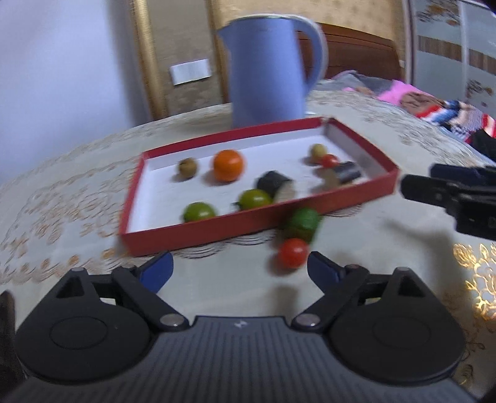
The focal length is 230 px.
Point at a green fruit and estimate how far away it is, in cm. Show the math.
Pixel: (198, 210)
Opposite edges: (183, 213), (212, 208)
Span in the image = sqrt((212 - 183)^2 + (213 - 208)^2) = 29 px
Physical span: about 2.8 cm
Distance = focal length * physical span / span in the image = 230 * 2.8 / 29 = 22.2 cm
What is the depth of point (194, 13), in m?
0.770
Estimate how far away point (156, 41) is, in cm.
75.8
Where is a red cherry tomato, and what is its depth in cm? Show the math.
Pixel: (293, 252)
Opposite edges: (286, 267), (300, 239)
Span in the image = sqrt((300 - 286)^2 + (267 - 239)^2) = 31 px
Physical span: about 2.5 cm
Distance = focal length * physical span / span in the image = 230 * 2.5 / 31 = 18.5 cm
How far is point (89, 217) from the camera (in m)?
0.275
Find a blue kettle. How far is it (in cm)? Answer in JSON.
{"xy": [269, 87], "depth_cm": 37.7}
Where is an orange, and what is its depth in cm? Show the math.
Pixel: (228, 161)
Opposite edges: (228, 149), (228, 181)
Span in the image = 181 - 149 = 32 px
Physical span: about 4.1 cm
Distance = focal length * physical span / span in the image = 230 * 4.1 / 32 = 29.5 cm
